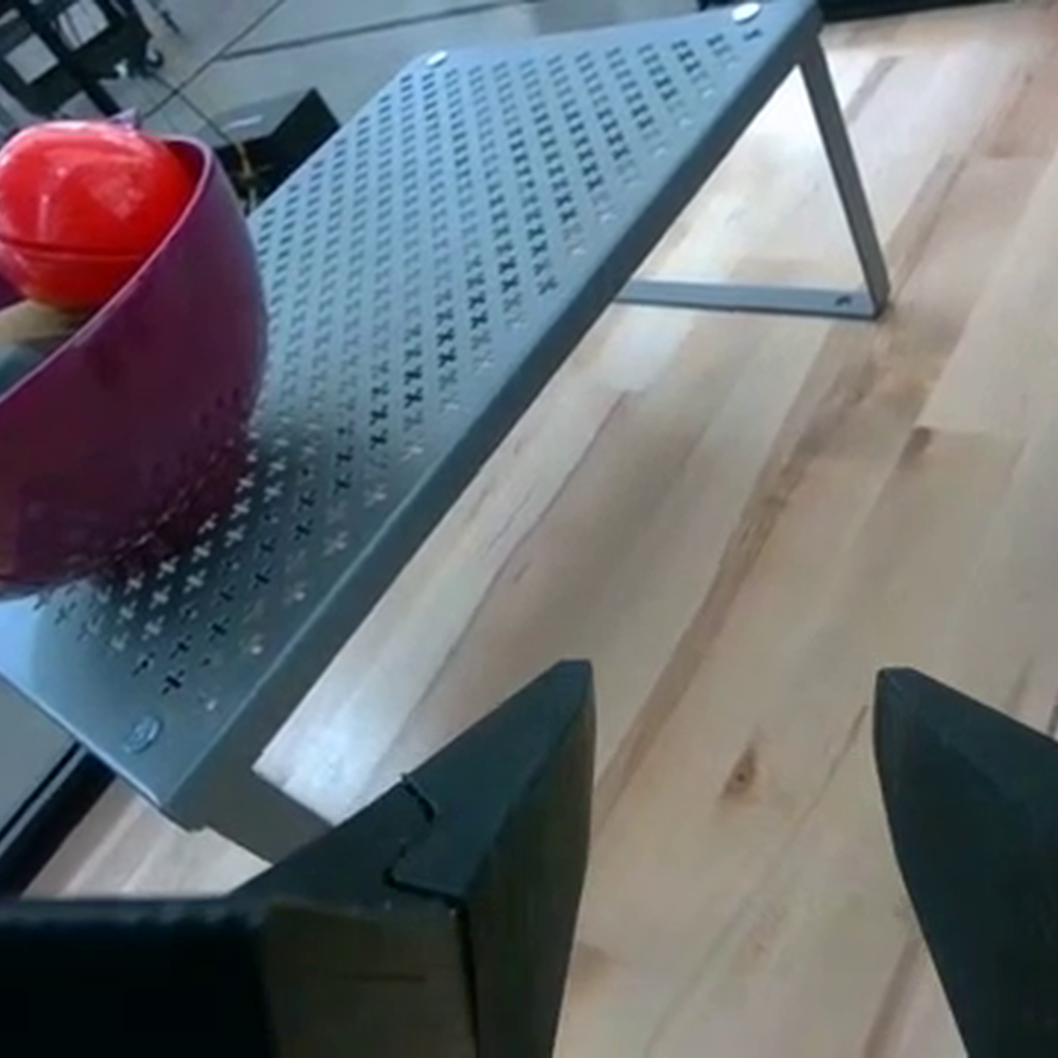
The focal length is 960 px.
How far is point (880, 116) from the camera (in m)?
0.517
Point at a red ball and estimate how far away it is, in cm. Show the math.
Location: (86, 201)
Endpoints: (2, 276), (146, 132)
Span in pixels = sqrt((146 - 2)^2 + (276 - 132)^2) = 204 px
Physical span ≈ 5.4 cm
Depth = focal length * physical span / span in pixels = 960 * 5.4 / 204 = 25.4 cm
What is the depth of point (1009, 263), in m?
0.404
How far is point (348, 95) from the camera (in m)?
3.357
